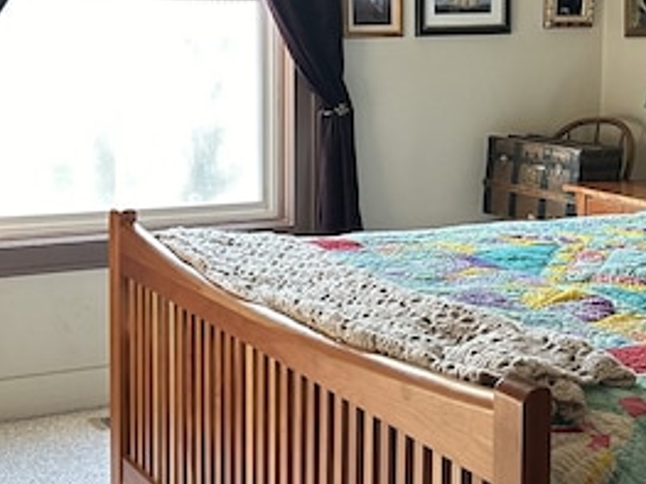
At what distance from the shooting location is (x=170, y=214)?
4.40m

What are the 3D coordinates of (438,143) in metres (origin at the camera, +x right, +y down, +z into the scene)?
(0.42, -0.36, 4.80)

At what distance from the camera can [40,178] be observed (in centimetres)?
424

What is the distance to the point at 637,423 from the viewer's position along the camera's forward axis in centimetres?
181

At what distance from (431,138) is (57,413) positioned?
1614mm

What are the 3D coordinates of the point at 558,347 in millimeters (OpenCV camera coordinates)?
(359, 161, 1992)

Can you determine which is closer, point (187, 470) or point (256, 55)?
point (187, 470)

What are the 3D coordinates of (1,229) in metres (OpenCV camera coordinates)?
(-0.99, -0.04, 4.18)

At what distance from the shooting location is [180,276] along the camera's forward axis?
273cm

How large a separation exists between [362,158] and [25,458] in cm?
156

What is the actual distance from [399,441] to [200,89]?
2.66 m

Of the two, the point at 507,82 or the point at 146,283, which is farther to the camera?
the point at 507,82

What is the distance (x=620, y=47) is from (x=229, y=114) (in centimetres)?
156

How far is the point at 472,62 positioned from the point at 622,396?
3.06 meters

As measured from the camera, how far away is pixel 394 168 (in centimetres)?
473

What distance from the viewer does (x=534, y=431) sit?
160cm

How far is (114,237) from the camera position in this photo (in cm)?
312

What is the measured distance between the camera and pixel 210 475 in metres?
2.68

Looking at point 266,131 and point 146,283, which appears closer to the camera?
point 146,283

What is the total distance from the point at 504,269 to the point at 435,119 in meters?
2.00

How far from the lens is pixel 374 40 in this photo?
4.60 metres
